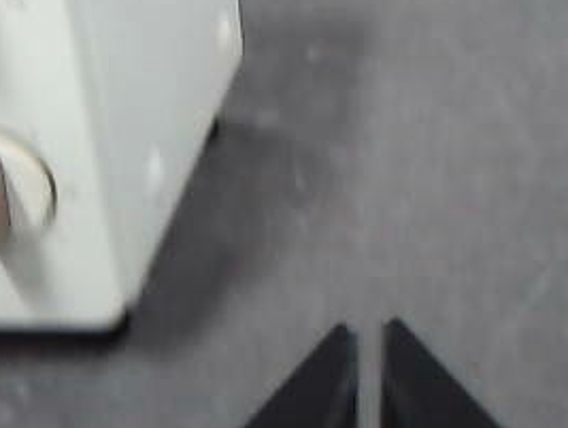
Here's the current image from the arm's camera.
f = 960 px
Give me the depth of point (x=52, y=107). Use cm. Round it. Don't use digits. -> Twenty-seven centimetres
Which is nearer to us in this shot, point (x=492, y=367) or point (x=313, y=67)? -> Point (x=492, y=367)
What depth does the camera see point (x=115, y=282) at? Use cm. Round it. Don't use digits. -> Thirty centimetres
Point (x=39, y=346) or point (x=115, y=11): which one is nearer the camera? -> Point (x=115, y=11)
